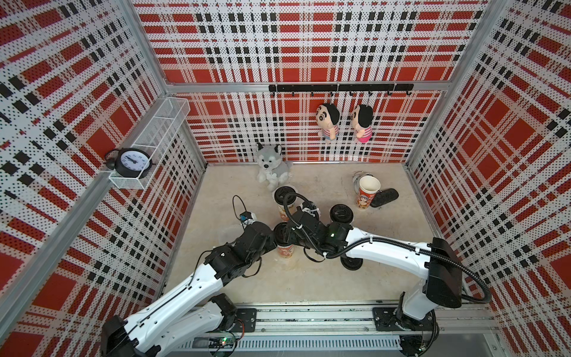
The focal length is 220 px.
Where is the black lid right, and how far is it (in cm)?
(343, 211), 82.3 cm
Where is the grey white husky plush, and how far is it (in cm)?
(274, 169), 105.0 cm
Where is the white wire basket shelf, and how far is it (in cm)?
(142, 161), 67.6 cm
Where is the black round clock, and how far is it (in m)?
(132, 163), 0.652 m
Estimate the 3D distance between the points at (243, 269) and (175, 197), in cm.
65.2
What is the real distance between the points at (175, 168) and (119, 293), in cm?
53.2
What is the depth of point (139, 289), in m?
0.769
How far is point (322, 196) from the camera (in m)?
1.115
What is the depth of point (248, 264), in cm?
55.8
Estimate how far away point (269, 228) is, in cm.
60.4
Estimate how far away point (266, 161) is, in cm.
101.3
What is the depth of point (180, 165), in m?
1.057
